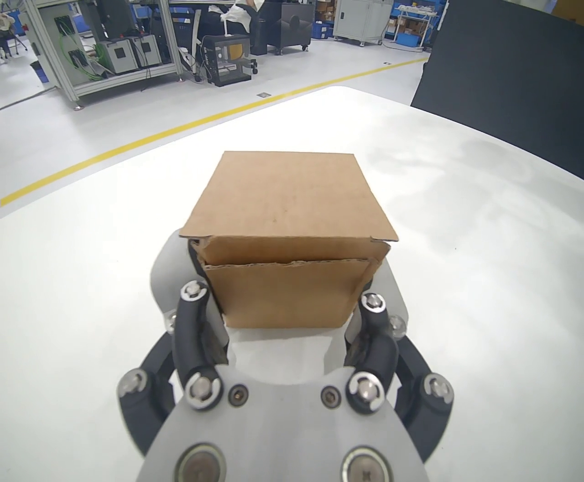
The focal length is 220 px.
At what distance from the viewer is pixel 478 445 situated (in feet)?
0.352

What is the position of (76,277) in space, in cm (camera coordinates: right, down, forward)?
(-16.9, 2.7, 16.7)

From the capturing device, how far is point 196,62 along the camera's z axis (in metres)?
2.349

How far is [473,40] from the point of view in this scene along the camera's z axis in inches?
24.78

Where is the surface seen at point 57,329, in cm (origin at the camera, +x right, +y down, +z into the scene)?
(-15.9, 6.0, 14.0)

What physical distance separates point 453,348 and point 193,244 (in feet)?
0.580

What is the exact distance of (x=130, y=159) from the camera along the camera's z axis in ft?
0.906

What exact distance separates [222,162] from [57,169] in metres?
1.991

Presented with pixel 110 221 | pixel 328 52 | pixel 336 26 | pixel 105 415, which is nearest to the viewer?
pixel 105 415

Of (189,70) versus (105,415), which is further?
(189,70)

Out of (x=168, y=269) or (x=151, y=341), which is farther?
(x=151, y=341)

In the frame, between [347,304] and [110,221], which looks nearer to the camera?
[347,304]

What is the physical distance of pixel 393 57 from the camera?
3841mm

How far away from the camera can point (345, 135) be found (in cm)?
32.8

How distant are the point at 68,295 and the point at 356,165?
22.7 cm

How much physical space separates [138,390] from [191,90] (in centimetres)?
297.6

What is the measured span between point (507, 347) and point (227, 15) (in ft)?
11.274

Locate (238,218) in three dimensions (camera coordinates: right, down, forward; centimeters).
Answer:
(-1.9, -1.0, 9.1)

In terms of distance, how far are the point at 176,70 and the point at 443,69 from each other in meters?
2.791

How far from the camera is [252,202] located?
10.0 centimetres

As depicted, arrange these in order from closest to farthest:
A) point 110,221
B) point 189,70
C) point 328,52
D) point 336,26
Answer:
point 110,221
point 189,70
point 328,52
point 336,26

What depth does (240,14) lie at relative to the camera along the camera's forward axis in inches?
89.85

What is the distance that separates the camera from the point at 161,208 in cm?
21.9
